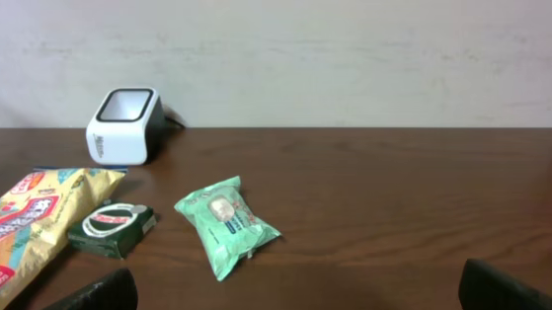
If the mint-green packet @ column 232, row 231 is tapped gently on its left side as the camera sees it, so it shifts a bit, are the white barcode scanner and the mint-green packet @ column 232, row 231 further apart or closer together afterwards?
further apart
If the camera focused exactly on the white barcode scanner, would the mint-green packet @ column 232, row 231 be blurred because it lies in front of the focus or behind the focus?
in front of the focus
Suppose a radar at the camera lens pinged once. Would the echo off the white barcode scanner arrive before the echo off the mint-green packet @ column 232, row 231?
no
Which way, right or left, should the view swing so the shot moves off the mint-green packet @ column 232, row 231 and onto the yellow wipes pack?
left
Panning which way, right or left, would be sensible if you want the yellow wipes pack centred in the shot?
left
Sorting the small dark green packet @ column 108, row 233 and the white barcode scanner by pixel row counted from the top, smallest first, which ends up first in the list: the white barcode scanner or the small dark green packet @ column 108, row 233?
the white barcode scanner
